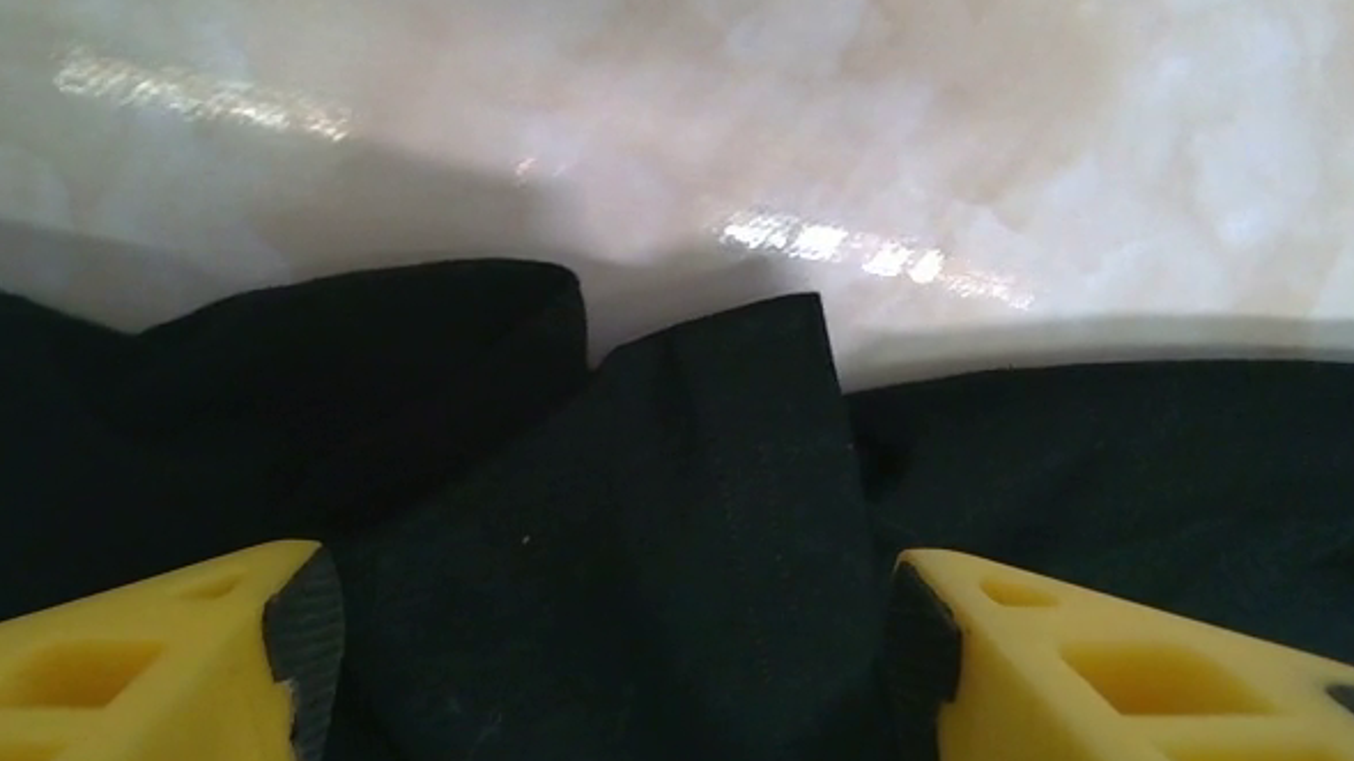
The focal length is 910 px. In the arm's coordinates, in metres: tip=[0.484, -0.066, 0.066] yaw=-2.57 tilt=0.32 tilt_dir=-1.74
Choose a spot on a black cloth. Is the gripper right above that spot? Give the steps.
Black cloth: pixel (612, 573)
Where the gripper would land: (562, 462)
Gap right in the picture ≈ 0.006 m
Gap up in the picture ≈ -0.016 m
Picture right, in the arm's axes = (cos(yaw), sin(yaw)) = (cos(-2.57), sin(-2.57)) = (-0.841, -0.541)
Picture up, in the arm's axes = (-sin(yaw), cos(yaw)) = (0.541, -0.841)
Move = gap right * picture right + gap up * picture up = 0.006 * (-0.841, -0.541) + (-0.016) * (0.541, -0.841) = (-0.014, 0.010) m
Target = tip + move = (0.484, -0.066) + (-0.014, 0.010) = (0.470, -0.056) m
Distance to move = sqrt((-0.014)^2 + 0.010^2) = 0.017 m
Lined up (within 0.02 m)? 0.017 < 0.02, so yes
